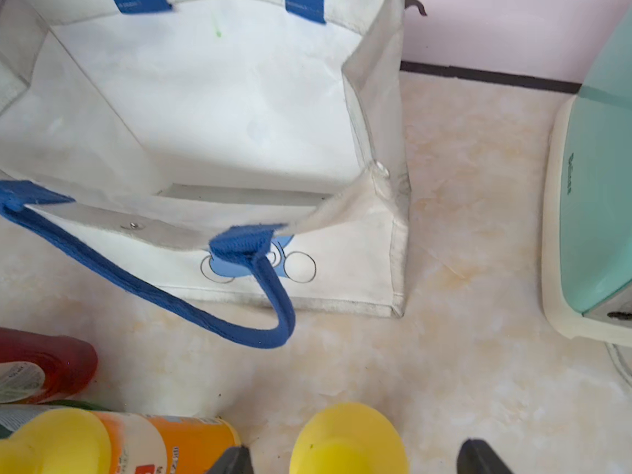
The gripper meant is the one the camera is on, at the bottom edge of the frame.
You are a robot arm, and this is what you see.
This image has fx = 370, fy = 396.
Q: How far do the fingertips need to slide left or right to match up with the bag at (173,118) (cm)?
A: Best guess: 19.7 cm left.
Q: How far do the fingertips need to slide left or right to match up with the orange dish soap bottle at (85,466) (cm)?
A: Best guess: 12.9 cm left.
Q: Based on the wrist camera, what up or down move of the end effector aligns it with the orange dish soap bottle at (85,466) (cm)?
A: Move 7.3 cm down.
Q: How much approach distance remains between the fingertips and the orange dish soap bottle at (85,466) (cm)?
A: 5.1 cm from the fingertips.
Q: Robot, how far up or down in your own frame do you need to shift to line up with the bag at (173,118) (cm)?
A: Just 3.5 cm up.
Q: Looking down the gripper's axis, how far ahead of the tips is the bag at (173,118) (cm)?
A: I'd say 34.7 cm.
